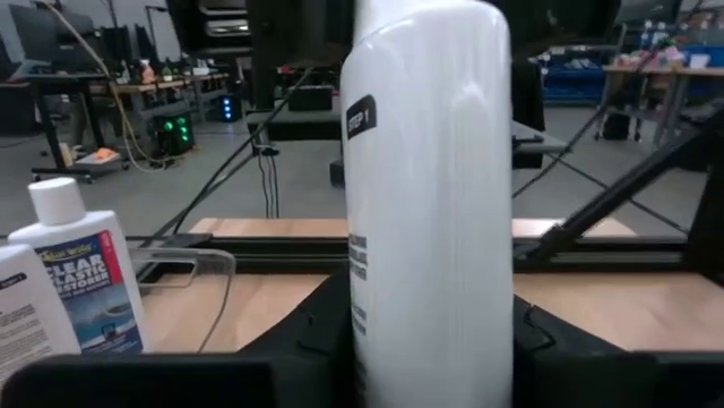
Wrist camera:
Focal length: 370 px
(1) Which of pixel column 286, row 139 and pixel column 337, row 280 is at the front, depth-wise?
Solution: pixel column 337, row 280
(2) How much farther than pixel column 377, row 294 is pixel column 132, row 170 from the camera? Use inches.
Solution: 142.7 inches
(3) distance from camera to pixel column 275, row 313? Use inches.
Solution: 16.1 inches
(4) In this image, is pixel column 43, row 178 over 250 inches away from the camera?
Solution: no
(5) If you stretched a string from pixel column 688, row 343 straight to pixel column 286, row 139, how long would it be? Use inches.
Solution: 30.9 inches
(6) How far from pixel column 43, row 178 is pixel column 377, row 294? Use inches.
Solution: 181.0 inches
(7) How far apart are pixel column 337, row 280 and pixel column 132, row 170 in real space, point to point? Use inches.
Solution: 169.9 inches
(8) camera to pixel column 688, row 343 distance pls
Use inches.
Solution: 14.3 inches
